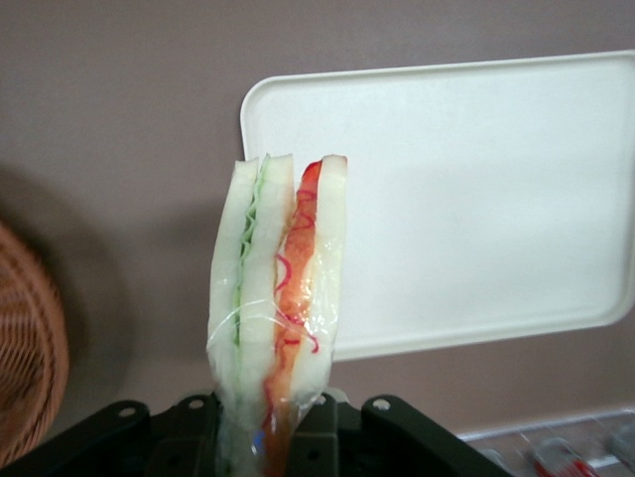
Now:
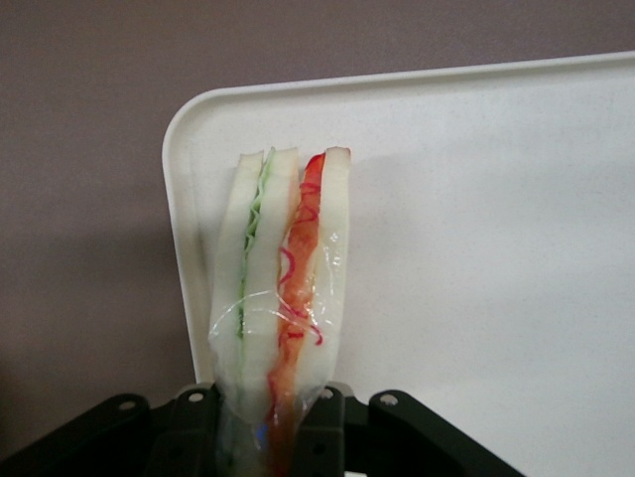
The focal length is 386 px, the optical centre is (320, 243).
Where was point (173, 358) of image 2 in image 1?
hidden
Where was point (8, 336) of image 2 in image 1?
[134, 232]
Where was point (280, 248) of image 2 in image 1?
moved
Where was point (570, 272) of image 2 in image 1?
[476, 189]
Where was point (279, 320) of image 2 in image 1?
moved
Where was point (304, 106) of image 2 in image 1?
[323, 87]
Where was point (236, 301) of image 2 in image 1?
moved
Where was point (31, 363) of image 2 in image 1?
[148, 249]
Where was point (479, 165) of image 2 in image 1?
[425, 125]
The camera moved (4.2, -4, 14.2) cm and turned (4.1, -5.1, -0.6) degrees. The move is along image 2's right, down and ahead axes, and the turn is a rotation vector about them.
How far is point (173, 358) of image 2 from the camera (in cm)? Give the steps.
Match in image 1: hidden, so can't triangulate
Estimated depth: about 22.5 cm
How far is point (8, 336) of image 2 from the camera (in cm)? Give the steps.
Match in image 1: (134, 232)
Lens distortion: small
Without the rotation = (134, 232) rotated by (-4.1, 5.1, 0.6) degrees = (175, 258)
Disparity in x = 175 - 8 = 167 px
Pixels from centre = 175 - 320 = -145 px
Depth = (focal length * move right - pixels from centre * move ahead) / disparity = (386 * 4.2 - (-145) * 14.2) / 167 = (1621.2 - (-2059)) / 167 = 3680.2 / 167 = 22.0 cm
